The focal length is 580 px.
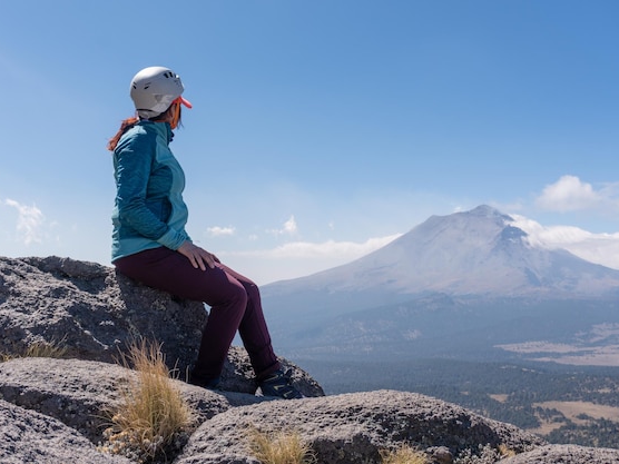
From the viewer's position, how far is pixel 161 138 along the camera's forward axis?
639cm

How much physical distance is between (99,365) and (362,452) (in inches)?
110

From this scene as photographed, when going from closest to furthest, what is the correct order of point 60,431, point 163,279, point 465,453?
point 60,431, point 465,453, point 163,279

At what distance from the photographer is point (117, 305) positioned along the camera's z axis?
22.8ft

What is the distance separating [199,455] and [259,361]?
2.92 m

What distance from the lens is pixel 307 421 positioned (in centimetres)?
452

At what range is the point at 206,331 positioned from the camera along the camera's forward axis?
247 inches

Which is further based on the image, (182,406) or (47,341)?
(47,341)

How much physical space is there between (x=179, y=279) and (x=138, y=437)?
2.37 metres

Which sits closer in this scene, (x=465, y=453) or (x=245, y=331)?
(x=465, y=453)

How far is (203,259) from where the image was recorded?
626 centimetres

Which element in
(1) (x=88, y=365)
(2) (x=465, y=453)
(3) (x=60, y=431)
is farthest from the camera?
(1) (x=88, y=365)

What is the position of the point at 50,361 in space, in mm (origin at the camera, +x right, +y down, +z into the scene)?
(-2461, 1227, 5439)

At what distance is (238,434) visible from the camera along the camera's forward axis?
418cm

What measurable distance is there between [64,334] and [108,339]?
500 millimetres

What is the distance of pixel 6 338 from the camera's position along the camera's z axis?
19.6ft

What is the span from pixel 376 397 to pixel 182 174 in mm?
3292

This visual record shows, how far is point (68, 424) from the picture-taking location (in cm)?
435

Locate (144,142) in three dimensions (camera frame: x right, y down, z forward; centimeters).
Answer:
(-177, -95, 613)

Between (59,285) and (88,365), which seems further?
(59,285)

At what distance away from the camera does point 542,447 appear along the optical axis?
4321 millimetres

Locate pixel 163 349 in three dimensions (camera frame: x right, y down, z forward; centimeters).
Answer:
(-172, 139, 675)

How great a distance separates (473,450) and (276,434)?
1564 mm
